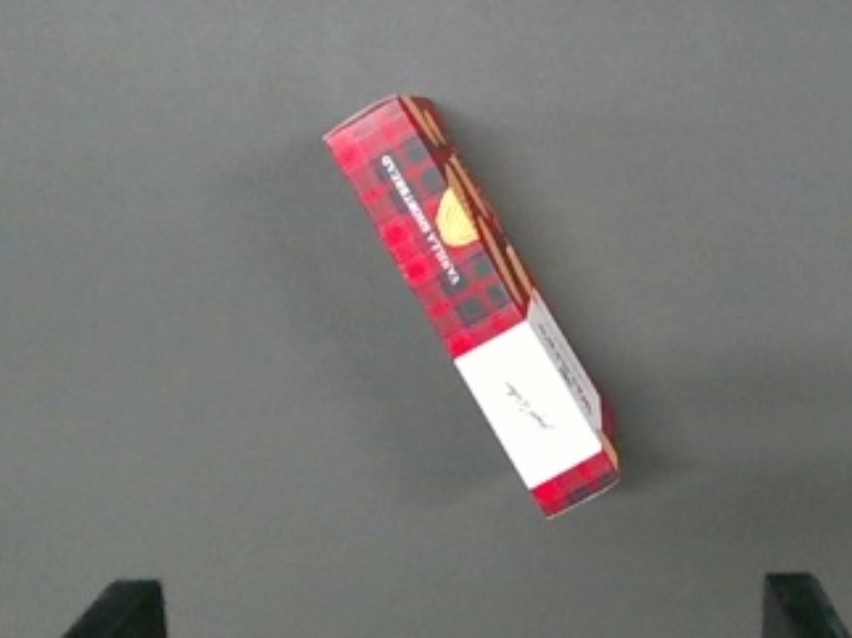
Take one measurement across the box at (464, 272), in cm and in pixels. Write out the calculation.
Physical size ≈ 21.5 cm
Endpoints: (369, 106), (593, 495)
Size in pixels = √((593 − 369)² + (495 − 106)²) = 449 px
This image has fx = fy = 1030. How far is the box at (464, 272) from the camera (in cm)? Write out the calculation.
Distance = focal length × physical size / size in pixels = 1030 × 21.5 / 449 = 49.3 cm
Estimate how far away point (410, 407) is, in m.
0.60
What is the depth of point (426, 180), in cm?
48.0
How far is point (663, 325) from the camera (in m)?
0.59
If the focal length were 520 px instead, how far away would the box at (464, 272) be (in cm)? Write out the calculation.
Distance = focal length × physical size / size in pixels = 520 × 21.5 / 449 = 24.9 cm
